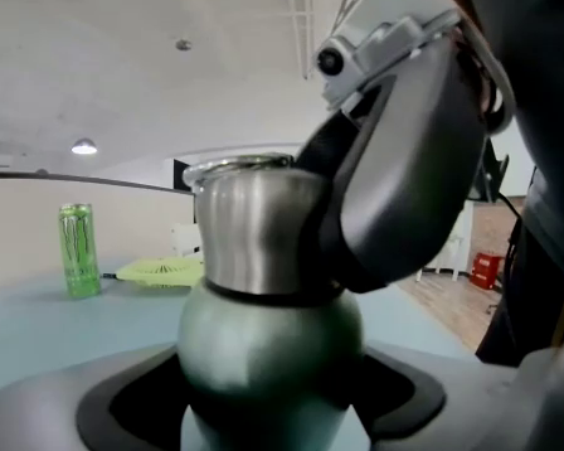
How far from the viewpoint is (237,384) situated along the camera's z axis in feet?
0.186

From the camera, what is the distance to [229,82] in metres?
3.137

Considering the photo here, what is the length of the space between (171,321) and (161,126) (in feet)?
15.112

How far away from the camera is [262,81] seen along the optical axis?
3139 mm

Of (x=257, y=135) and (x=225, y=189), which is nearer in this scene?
(x=225, y=189)

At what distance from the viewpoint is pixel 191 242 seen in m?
0.759

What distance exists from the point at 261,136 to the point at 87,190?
3.333m

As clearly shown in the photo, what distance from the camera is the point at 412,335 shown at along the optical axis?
17.4 centimetres

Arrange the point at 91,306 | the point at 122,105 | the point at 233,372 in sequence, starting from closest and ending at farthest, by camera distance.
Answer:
the point at 233,372 < the point at 91,306 < the point at 122,105

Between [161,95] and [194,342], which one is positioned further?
[161,95]

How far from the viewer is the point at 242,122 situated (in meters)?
3.333

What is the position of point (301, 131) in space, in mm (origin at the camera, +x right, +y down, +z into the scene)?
(367, -1683, 3296)

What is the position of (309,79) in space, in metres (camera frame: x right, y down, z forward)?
(0.540, -2.656, 3.100)

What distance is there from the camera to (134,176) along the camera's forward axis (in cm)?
382.5

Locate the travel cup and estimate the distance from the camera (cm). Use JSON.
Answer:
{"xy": [267, 334], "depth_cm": 6.0}

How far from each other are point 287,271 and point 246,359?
37mm

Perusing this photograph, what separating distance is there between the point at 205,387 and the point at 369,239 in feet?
0.281

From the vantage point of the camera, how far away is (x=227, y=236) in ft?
0.210
